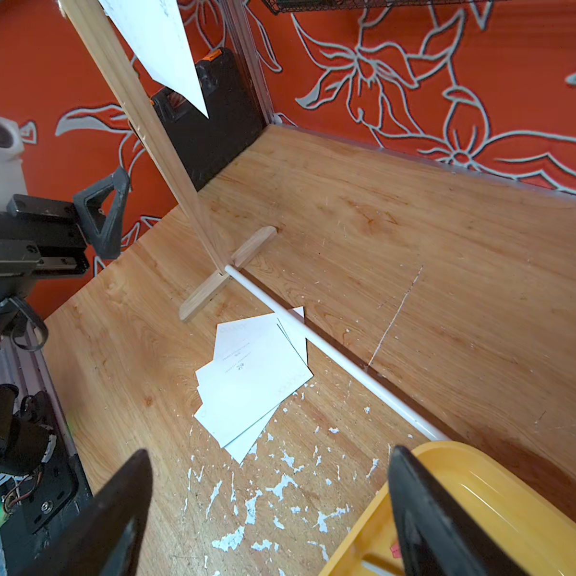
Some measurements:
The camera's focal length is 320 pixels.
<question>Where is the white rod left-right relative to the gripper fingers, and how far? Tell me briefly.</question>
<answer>Should be 0.027 meters to the right.</answer>
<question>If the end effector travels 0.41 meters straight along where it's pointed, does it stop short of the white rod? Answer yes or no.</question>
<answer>no</answer>
